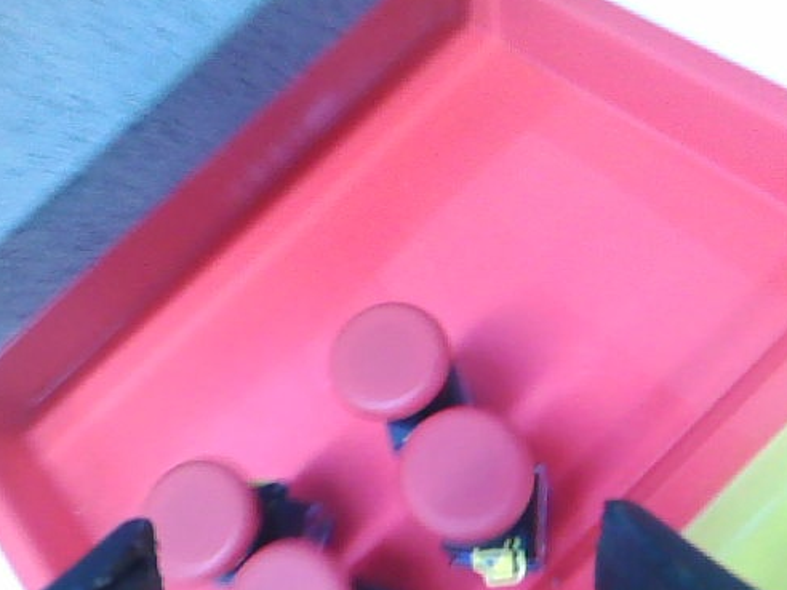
Between the red button at pixel [464, 464] and the red tray, the lens is nearest to the red button.
